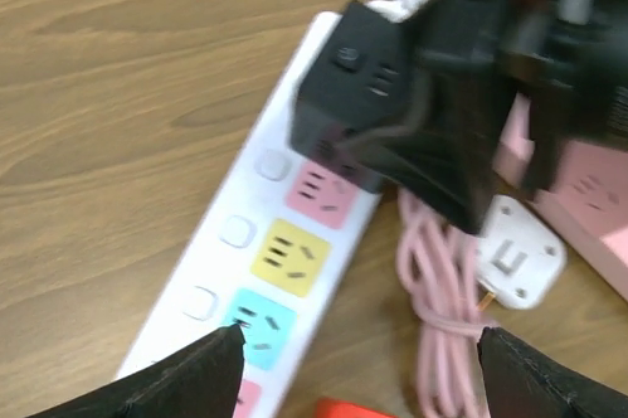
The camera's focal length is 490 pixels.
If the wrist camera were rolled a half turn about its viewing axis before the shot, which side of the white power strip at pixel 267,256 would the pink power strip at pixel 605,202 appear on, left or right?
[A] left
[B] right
A
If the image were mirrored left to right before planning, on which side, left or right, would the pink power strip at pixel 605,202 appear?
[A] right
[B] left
B
